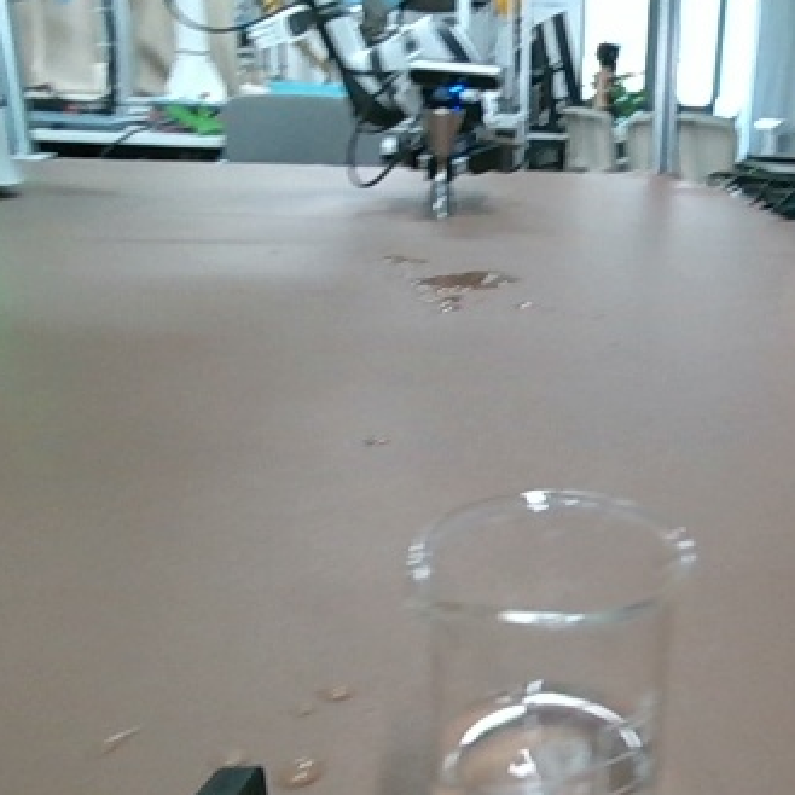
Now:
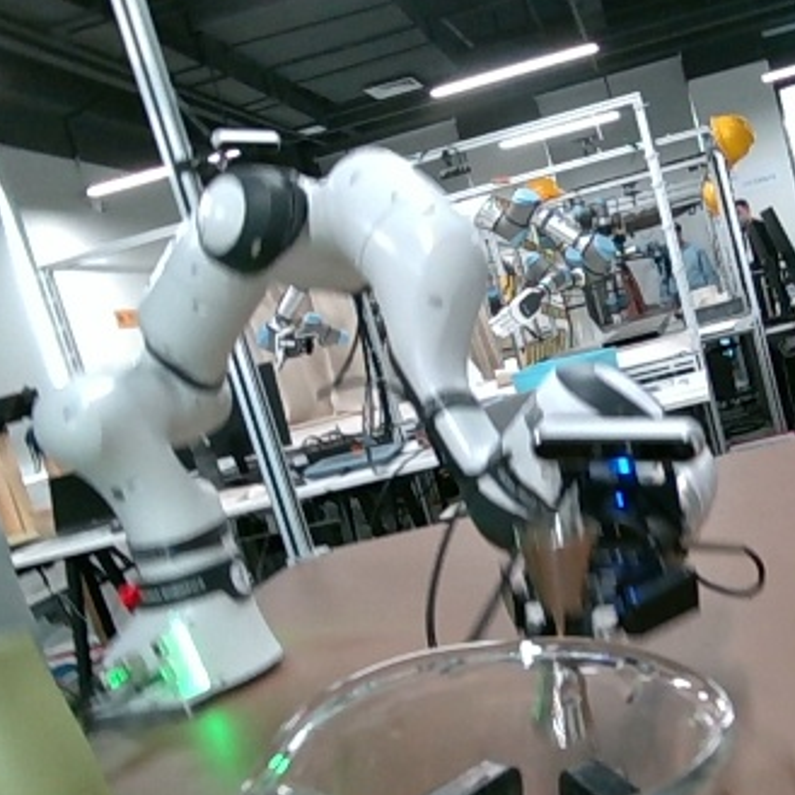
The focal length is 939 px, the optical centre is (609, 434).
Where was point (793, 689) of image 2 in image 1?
[556, 251]
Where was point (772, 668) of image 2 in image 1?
[537, 243]
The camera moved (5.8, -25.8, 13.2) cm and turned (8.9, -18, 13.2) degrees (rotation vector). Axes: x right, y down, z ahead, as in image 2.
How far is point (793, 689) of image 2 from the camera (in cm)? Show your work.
In image 1: (556, 251)
Lens distortion: small
Without the rotation = (556, 251) rotated by (-8.9, 18, -13.2) degrees = (828, 379)
Parallax in y = 379 - 689 = -310 px
Pixels from centre = 379 - 434 = -55 px
Depth = (focal length * move down - pixels from centre * move ahead) / parallax = (939 * (-25.8) - (-55) * 13.2) / (-310) = (-24226.2 - (-726)) / (-310) = -23500.2 / (-310) = 75.8 cm
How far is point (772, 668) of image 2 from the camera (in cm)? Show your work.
In image 1: (537, 243)
Lens distortion: small
Without the rotation = (537, 243) rotated by (-8.9, 18, -13.2) degrees = (807, 376)
Parallax in y = 376 - 668 = -292 px
Pixels from centre = 376 - 434 = -58 px
Depth = (focal length * move down - pixels from centre * move ahead) / parallax = (939 * (-25.8) - (-58) * 13.2) / (-292) = (-24226.2 - (-765.6)) / (-292) = -23460.6 / (-292) = 80.3 cm
